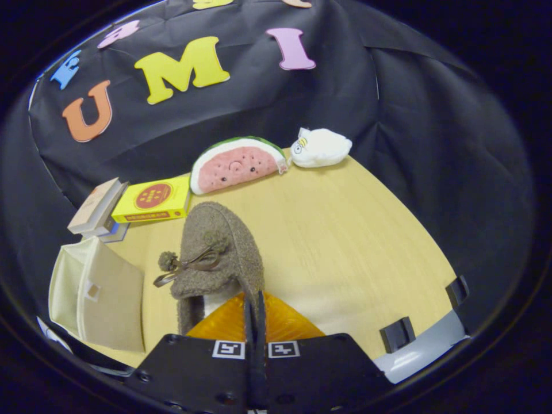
Estimate the true distance between the point at x=410, y=273 and the worktop @ x=348, y=230. [inches]
7.4 inches
Estimate the true distance between the point at x=263, y=322 and the point at x=414, y=255. [inches]
14.8 inches
Estimate the true distance between the point at x=321, y=315 and the point at x=407, y=179. [inches]
31.6 inches
